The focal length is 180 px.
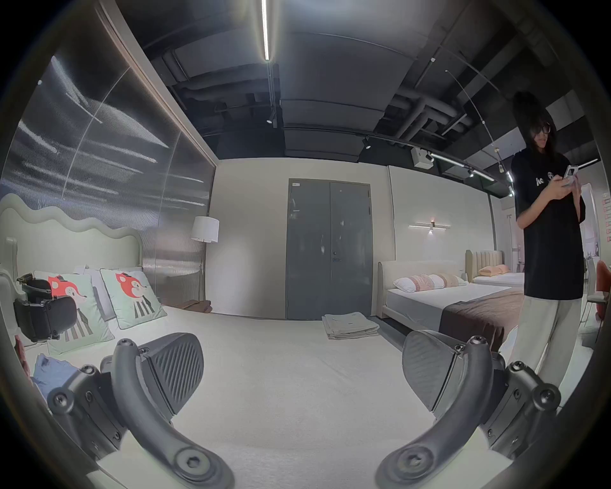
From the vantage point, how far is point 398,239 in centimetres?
295.7

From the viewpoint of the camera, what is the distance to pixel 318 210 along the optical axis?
9.679 ft

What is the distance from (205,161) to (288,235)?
1915 mm

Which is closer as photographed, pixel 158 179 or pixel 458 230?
pixel 158 179

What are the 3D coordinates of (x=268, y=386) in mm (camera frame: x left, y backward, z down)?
(126, -483, 476)

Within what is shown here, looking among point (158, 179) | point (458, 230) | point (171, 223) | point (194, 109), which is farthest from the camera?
point (458, 230)

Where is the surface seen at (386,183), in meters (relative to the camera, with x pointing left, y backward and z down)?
(-1.529, -3.076, -1.165)

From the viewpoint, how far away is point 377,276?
2886 mm

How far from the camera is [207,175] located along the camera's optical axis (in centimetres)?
267.0

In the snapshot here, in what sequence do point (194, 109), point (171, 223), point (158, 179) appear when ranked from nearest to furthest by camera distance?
point (158, 179) → point (171, 223) → point (194, 109)

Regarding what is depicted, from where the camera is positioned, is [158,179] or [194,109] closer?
[158,179]

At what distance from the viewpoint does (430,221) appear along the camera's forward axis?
119.31 inches

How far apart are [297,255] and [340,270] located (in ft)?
2.438

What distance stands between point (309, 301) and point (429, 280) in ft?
6.392

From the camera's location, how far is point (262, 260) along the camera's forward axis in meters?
2.813

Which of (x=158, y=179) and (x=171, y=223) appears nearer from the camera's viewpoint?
(x=158, y=179)

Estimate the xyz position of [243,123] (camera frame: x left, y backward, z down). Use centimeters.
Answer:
(127.7, -302.5, -249.8)

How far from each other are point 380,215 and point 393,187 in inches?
25.70

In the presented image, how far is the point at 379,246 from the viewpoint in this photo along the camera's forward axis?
9.673 ft

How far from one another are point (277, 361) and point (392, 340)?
1.811 metres

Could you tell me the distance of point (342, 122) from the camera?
6.829 feet

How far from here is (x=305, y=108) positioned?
1850mm

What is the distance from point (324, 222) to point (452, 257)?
2836 millimetres
